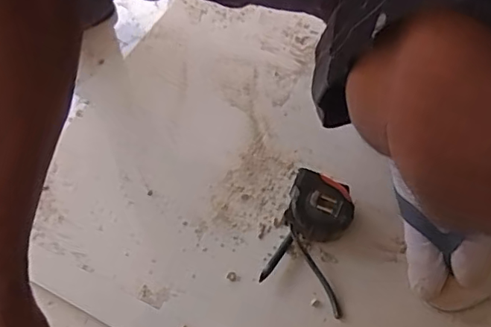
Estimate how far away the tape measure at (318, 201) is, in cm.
57.1
